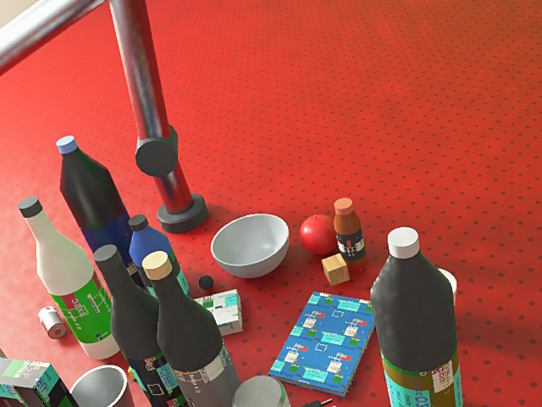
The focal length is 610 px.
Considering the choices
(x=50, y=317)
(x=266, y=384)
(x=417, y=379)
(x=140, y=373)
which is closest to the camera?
(x=417, y=379)

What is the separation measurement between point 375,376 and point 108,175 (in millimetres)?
550

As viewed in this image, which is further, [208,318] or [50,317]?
[50,317]

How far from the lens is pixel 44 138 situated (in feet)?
6.036

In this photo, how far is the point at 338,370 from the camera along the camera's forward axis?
2.852 ft

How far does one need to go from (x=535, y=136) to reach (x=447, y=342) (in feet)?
2.461

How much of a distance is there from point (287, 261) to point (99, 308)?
1.113 feet

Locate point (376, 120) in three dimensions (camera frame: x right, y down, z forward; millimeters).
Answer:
(252, -198, 1454)

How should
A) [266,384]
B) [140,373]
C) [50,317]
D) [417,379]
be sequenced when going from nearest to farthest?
[417,379] < [266,384] < [140,373] < [50,317]

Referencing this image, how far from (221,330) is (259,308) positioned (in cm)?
7.9

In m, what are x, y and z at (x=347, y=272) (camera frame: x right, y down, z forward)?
(0.129, 0.116, 1.026)

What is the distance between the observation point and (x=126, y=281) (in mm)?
749

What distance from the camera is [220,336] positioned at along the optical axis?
772 mm

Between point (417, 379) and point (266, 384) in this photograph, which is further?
point (266, 384)

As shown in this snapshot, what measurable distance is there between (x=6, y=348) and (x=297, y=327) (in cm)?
54.3

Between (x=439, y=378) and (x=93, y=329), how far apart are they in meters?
0.564

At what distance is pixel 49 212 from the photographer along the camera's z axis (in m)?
1.466

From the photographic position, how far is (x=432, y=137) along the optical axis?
1.336 meters

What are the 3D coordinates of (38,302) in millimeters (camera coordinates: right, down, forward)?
(-453, 192, 1188)

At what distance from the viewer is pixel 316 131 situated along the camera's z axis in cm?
148.3

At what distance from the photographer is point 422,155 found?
1.288 meters

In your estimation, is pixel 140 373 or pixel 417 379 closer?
pixel 417 379

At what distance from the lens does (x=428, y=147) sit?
130.7cm
